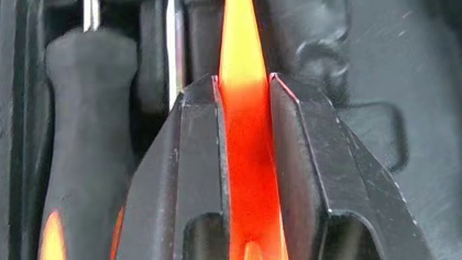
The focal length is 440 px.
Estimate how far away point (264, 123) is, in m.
0.098
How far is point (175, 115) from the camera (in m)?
0.084
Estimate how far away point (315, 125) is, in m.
0.075
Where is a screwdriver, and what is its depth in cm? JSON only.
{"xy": [92, 65], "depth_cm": 11.8}
